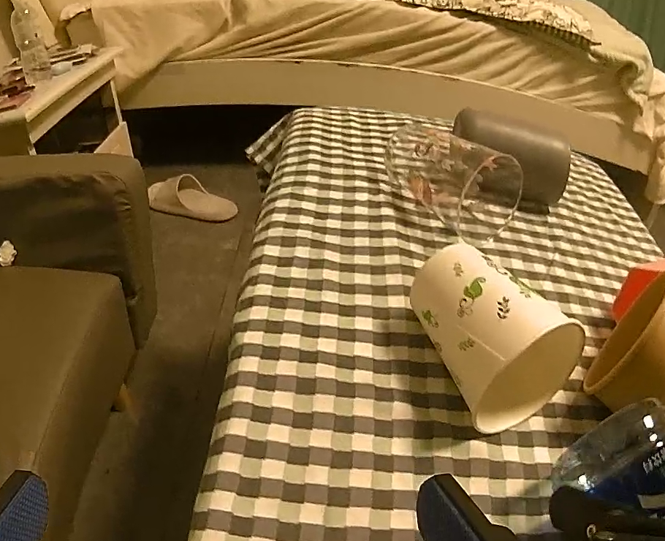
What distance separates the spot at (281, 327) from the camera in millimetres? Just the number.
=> 250
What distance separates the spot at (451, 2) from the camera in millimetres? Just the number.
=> 1054
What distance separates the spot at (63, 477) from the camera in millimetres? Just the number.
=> 401
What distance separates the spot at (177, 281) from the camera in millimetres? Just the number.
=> 983
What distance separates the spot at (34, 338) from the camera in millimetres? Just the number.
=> 466
